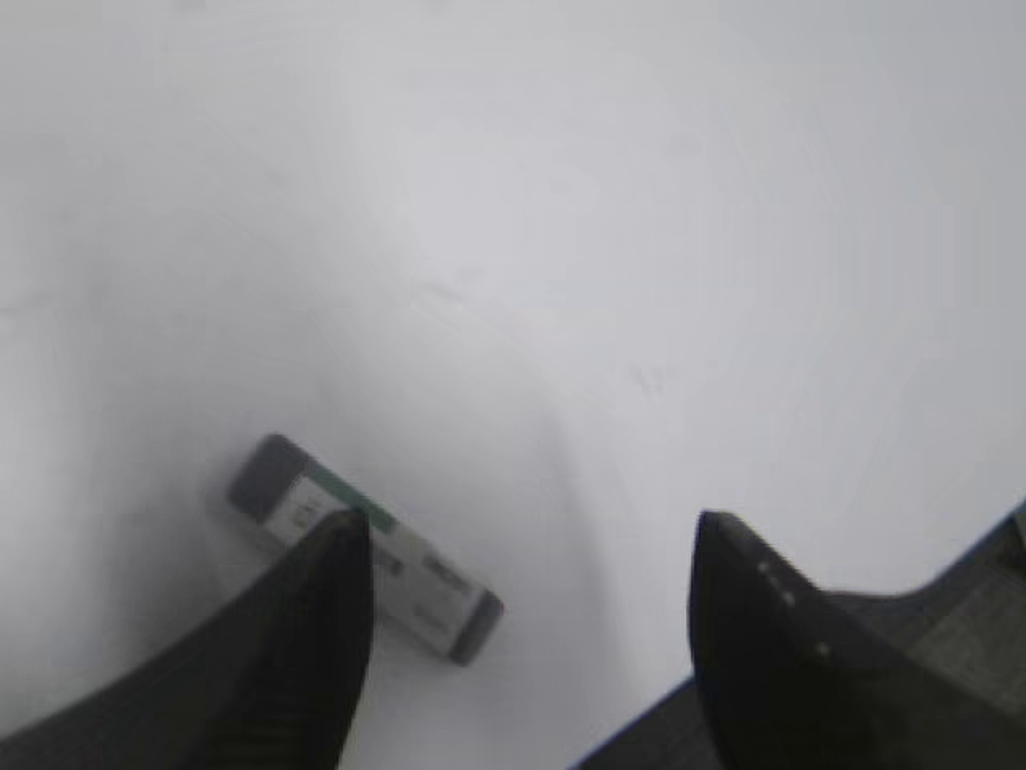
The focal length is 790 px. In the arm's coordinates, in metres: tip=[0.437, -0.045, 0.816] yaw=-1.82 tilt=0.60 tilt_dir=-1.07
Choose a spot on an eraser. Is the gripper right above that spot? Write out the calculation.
Eraser: at (420, 571)
Spot straight below the gripper: (431, 537)
Error right in the image ~ -0.003 m
Error up in the image ~ -0.006 m
Image right, in the arm's axes = (cos(yaw), sin(yaw)) = (cos(-1.82), sin(-1.82)) = (-0.247, -0.969)
Image up, in the arm's axes = (-sin(yaw), cos(yaw)) = (0.969, -0.247)
Move = error right * image right + error up * image up = -0.003 * (-0.247, -0.969) + (-0.006) * (0.969, -0.247) = (-0.005, 0.004) m
Goal = tip + move = (0.437, -0.045) + (-0.005, 0.004) = (0.432, -0.041) m
Distance to move = sqrt((-0.005)**2 + 0.004**2) = 0.006 m
Lined up (within 0.02 m)? 0.006 < 0.02, so yes
